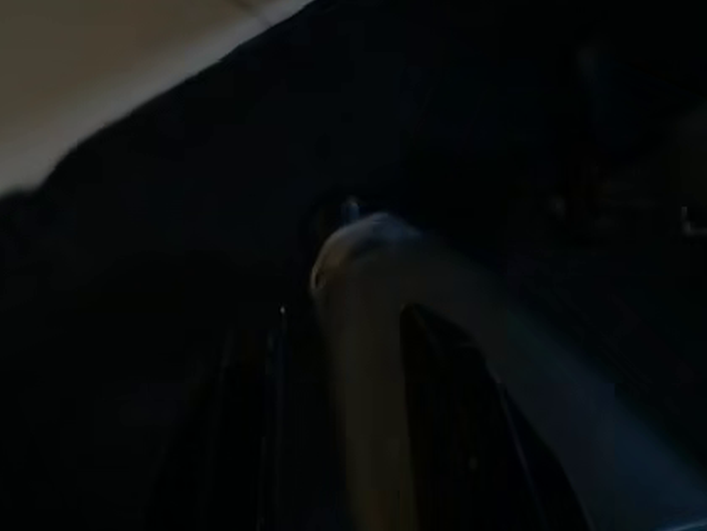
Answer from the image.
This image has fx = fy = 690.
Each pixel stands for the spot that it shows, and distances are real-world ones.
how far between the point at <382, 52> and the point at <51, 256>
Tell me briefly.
It's about 314 mm.

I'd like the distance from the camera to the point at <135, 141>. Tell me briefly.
It's roughly 528 mm from the lens.

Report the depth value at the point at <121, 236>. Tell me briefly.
Approximately 542 mm.

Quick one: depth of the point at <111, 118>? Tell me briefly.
It's roughly 521 mm from the lens.

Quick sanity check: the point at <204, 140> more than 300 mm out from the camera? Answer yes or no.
yes

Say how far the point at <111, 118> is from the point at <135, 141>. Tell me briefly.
Approximately 25 mm.

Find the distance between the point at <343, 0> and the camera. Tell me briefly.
Around 534 mm.

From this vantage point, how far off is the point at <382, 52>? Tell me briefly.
Roughly 546 mm.

